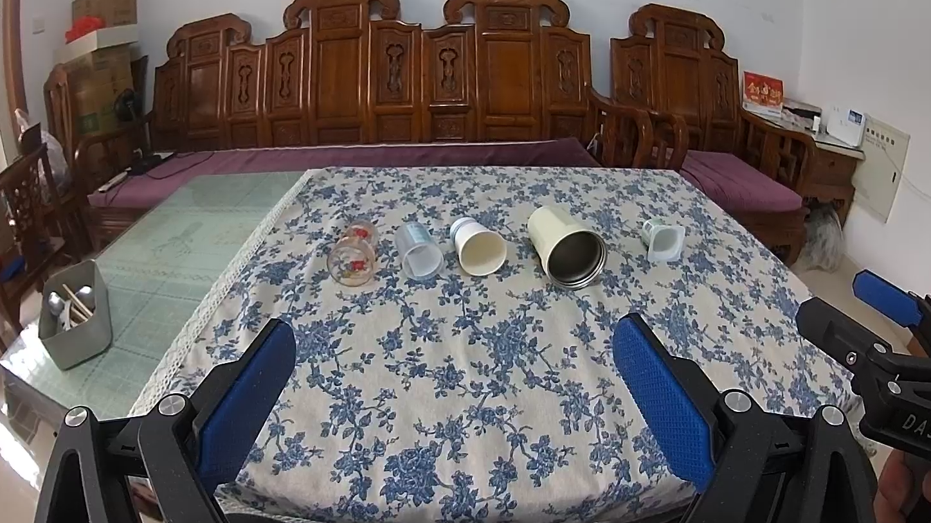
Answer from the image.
**Jaw opening for the white paper cup at pixel (479,246)? [cm]**
6.9

**Estimate depth: the white paper cup at pixel (479,246). [cm]**
55.7

